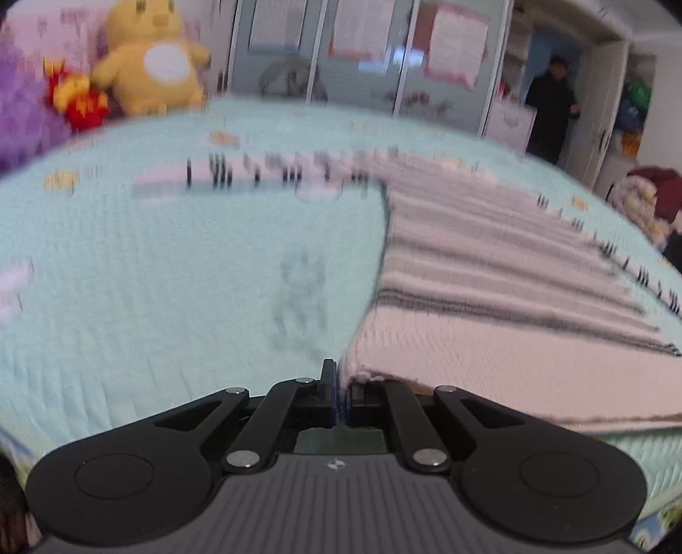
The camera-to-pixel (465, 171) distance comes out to 62.8 cm.
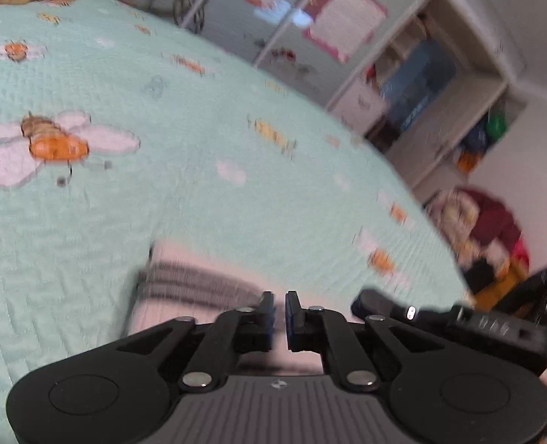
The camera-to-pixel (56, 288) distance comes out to 14.5 cm.
